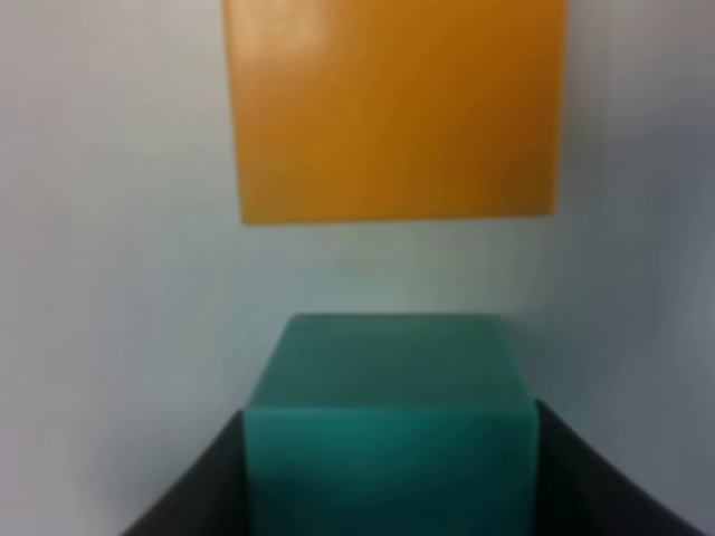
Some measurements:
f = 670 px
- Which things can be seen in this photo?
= A teal block, an orange flat patch, dark gripper fingers and a pale grey surface can be seen.
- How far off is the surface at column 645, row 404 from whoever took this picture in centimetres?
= 13.1
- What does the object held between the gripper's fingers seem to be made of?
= It seems to be made of smooth, solid plastic.
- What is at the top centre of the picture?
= It is a flat, orange, straight-edged patch on the surface.
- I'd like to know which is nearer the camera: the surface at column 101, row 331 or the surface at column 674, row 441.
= surface at column 674, row 441
